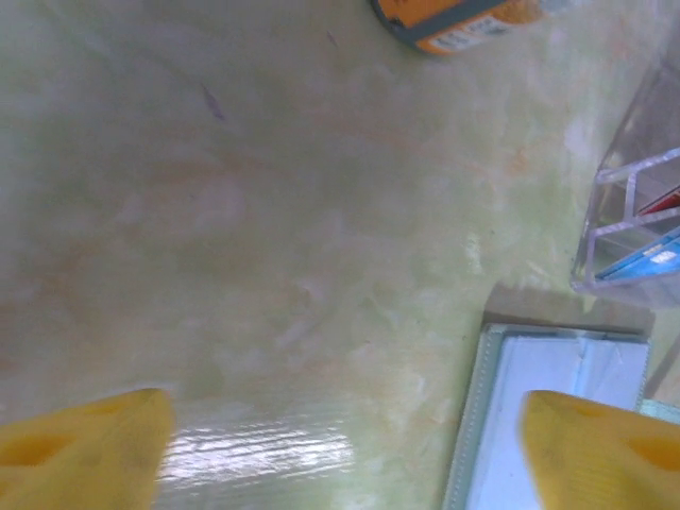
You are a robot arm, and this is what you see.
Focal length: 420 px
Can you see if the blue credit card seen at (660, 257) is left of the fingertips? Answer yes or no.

No

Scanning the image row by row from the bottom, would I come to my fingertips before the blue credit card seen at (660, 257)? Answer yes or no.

Yes

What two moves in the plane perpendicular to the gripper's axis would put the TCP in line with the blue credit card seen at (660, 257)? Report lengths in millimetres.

151 mm right, then 26 mm down

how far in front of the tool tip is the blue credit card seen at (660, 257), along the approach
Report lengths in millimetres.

About 108 mm

